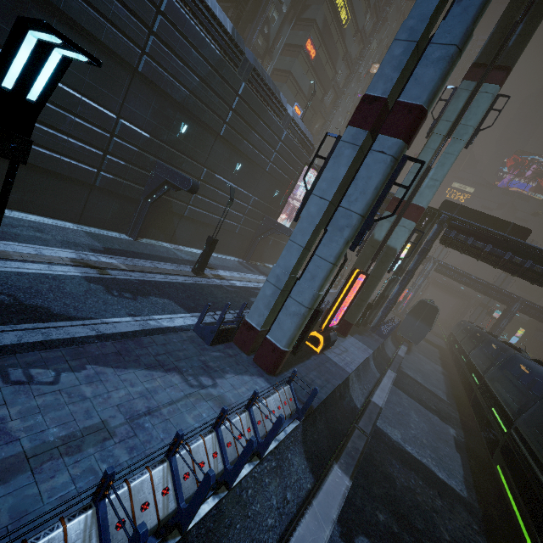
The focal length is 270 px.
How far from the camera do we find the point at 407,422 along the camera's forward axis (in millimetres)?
14719

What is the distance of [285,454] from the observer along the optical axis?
770cm

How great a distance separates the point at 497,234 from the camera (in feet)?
70.1

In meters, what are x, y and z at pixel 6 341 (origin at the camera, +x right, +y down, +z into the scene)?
(-6.00, 1.59, 6.15)

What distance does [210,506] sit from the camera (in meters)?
5.04

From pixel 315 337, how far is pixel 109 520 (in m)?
11.5

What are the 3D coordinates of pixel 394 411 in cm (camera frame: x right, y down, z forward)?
(680, 779, 1505)

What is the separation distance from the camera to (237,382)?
29.1 ft

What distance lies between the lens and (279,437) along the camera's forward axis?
7488mm

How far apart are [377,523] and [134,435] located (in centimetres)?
747

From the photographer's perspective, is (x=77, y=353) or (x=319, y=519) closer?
(x=319, y=519)

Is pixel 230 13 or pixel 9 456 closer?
pixel 9 456

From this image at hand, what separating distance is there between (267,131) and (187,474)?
22.0 metres

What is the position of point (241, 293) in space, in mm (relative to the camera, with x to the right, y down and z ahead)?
(-1931, 1387, 17406)

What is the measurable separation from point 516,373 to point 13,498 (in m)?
24.2

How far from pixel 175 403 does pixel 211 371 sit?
6.40 feet

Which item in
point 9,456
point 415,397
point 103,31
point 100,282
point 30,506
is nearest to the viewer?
point 30,506

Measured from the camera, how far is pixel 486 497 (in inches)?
464

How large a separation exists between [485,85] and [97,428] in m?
24.4

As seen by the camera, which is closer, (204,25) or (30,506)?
(30,506)

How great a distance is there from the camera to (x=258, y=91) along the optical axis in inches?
767

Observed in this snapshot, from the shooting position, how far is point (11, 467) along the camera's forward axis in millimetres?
4215

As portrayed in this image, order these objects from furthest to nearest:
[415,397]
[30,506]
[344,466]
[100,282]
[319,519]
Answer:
[415,397] > [100,282] > [344,466] > [319,519] > [30,506]
